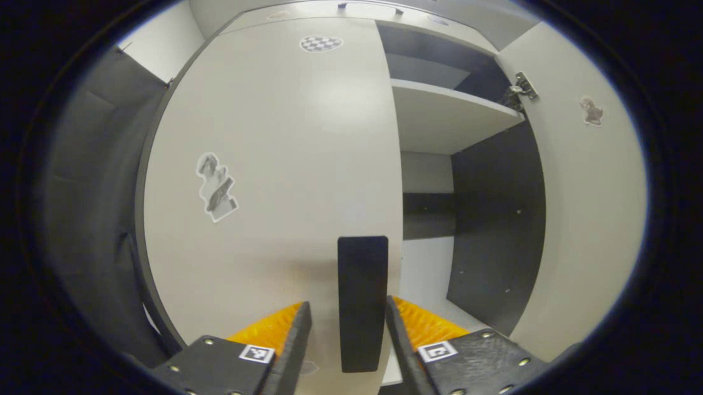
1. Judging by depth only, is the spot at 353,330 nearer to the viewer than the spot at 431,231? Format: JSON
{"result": true}
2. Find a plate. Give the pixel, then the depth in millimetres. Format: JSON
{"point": null, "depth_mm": null}
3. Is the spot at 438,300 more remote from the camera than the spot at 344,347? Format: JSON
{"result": true}
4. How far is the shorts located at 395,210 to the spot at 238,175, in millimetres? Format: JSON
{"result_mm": null}
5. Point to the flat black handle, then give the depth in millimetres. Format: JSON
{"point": [362, 302], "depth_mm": 114}
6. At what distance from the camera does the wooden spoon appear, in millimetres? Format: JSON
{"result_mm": null}
